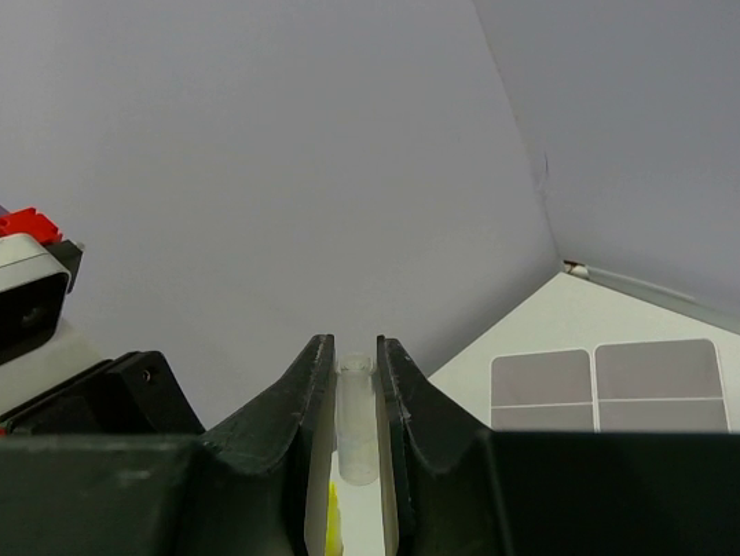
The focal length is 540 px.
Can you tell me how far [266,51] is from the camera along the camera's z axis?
57.9 cm

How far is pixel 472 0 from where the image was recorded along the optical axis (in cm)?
67.1

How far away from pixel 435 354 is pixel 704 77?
18.70 inches

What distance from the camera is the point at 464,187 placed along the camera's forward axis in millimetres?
746

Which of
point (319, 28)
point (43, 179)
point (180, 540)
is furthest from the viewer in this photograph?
point (319, 28)

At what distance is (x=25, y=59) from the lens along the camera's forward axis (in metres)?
0.48

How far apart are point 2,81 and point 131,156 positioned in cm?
12.6

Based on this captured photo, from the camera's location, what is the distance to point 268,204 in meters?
0.63

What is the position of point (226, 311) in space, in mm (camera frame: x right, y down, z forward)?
(-171, 40, 642)

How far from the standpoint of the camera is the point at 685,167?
57.1cm

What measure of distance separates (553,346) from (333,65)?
446 mm

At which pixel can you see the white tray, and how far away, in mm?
[655, 373], 493 mm

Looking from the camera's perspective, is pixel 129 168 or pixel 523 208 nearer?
pixel 129 168

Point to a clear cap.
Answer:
(356,432)

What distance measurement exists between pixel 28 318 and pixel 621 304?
70.4 cm

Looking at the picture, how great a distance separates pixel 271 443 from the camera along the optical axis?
0.246 feet

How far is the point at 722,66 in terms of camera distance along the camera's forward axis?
0.47 metres

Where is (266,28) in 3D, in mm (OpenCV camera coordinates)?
(-111, -267, 572)

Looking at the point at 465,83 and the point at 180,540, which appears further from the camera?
the point at 465,83
